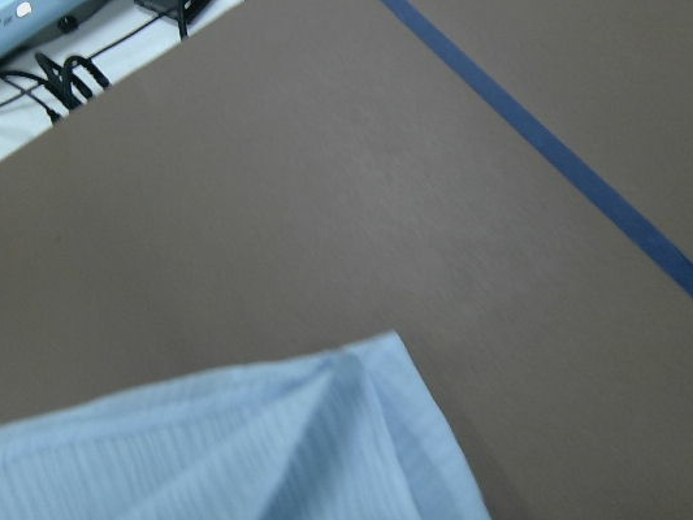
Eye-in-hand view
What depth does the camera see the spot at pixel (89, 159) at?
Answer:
~33.0 cm
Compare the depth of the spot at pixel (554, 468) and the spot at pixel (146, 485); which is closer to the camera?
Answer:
the spot at pixel (554, 468)
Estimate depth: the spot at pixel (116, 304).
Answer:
~28.2 cm
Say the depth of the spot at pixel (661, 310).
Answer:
~21.6 cm
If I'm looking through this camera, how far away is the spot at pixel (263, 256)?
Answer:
~27.2 cm
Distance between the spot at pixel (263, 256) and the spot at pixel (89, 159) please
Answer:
~13.1 cm
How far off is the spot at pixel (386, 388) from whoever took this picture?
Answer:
~22.3 cm
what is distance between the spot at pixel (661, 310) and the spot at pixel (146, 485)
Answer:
~20.5 cm
